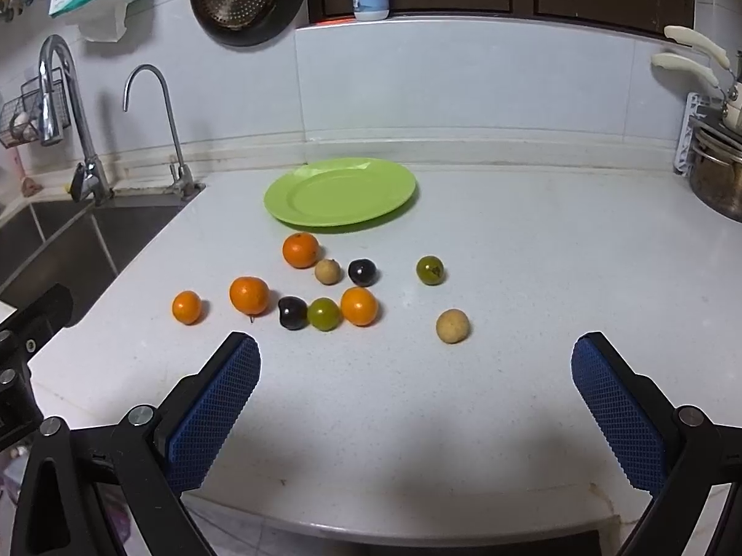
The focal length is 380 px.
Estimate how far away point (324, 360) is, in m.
0.289
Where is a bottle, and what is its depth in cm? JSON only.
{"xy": [371, 2], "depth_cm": 53.0}
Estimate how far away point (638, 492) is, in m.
0.170
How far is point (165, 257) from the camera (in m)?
0.416
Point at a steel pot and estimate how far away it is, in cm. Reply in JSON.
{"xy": [733, 185], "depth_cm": 44.0}
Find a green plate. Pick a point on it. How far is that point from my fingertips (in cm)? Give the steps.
Where the fingertips would meet: at (418, 325), depth: about 12.9 cm
Green plate: at (343, 191), depth: about 54.8 cm
Ahead = object depth - fingertip depth = 54.8 - 12.9 = 41.9 cm
Right of the fingertips: about -10.6 cm
Down from the fingertips: about -8.0 cm
Straight-line distance = sqrt(ahead^2 + right^2 + down^2) = sqrt(41.9^2 + (-10.6)^2 + (-8.0)^2) = 44.0 cm
